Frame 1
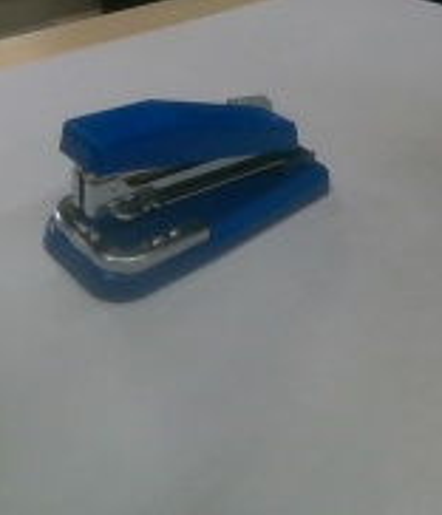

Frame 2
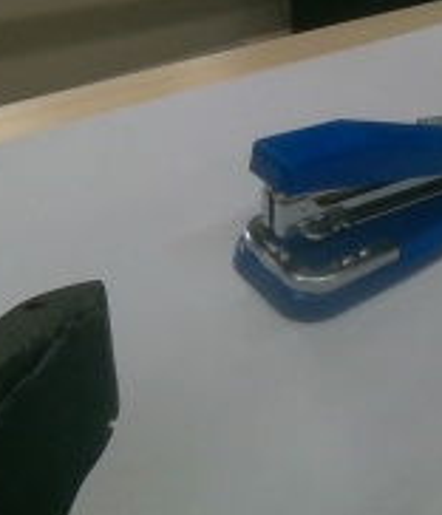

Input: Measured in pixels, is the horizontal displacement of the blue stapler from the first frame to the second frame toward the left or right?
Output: Right
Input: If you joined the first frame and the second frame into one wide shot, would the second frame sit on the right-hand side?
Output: No
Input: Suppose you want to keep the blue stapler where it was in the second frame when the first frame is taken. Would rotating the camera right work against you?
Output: Yes
